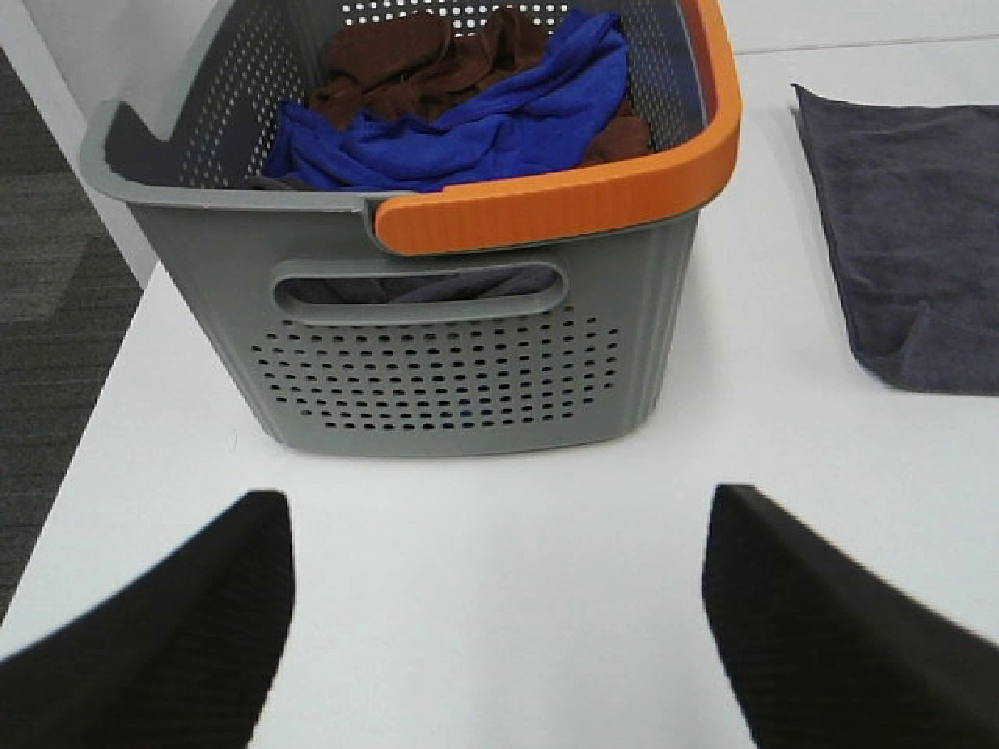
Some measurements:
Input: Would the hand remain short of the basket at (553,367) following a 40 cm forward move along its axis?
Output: no
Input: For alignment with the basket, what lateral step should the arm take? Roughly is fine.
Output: right by 3 cm
